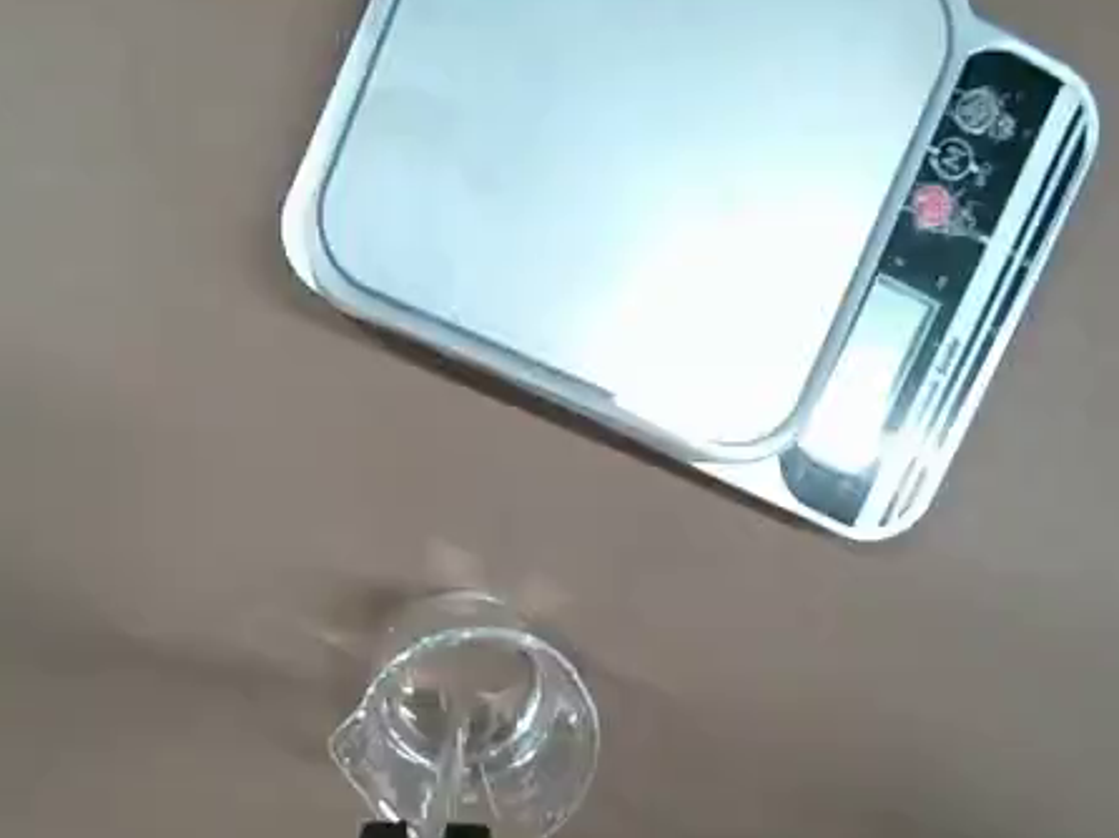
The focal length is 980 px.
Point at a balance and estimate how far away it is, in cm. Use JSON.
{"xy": [678, 199], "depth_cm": 25.5}
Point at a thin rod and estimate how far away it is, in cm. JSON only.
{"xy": [457, 753], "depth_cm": 25.0}
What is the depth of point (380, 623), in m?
0.30
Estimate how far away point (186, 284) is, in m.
0.28
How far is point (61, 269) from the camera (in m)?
0.28
